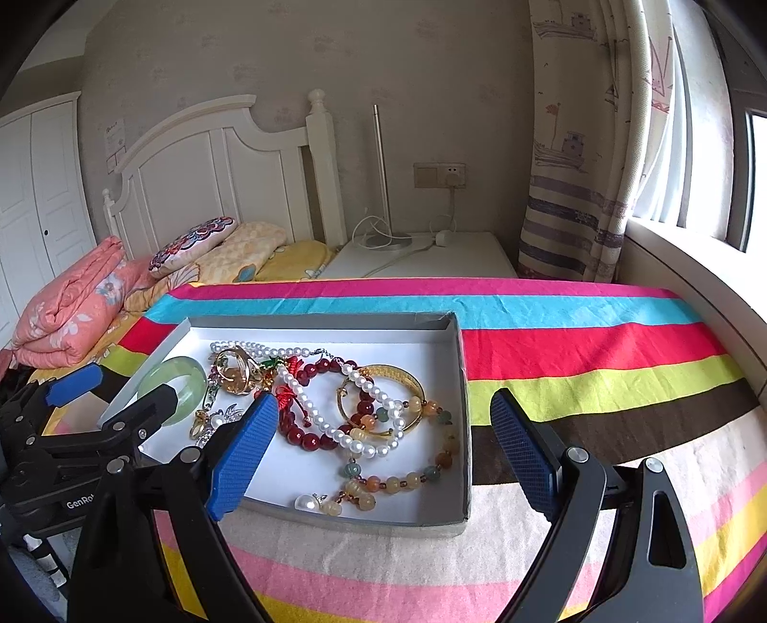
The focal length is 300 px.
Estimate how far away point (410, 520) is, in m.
0.131
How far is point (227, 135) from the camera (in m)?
0.866
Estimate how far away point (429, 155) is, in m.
0.876
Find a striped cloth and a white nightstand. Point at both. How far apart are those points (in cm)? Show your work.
Striped cloth: at (621, 368), depth: about 19.6 cm
White nightstand: at (475, 254), depth: about 80.5 cm
Offset across the image: about 23.1 cm
Depth offset = 80.5 - 19.6 = 60.9 cm
Total distance = sqrt(offset across the image^2 + depth offset^2) = sqrt(23.1^2 + 60.9^2) = 65.1 cm
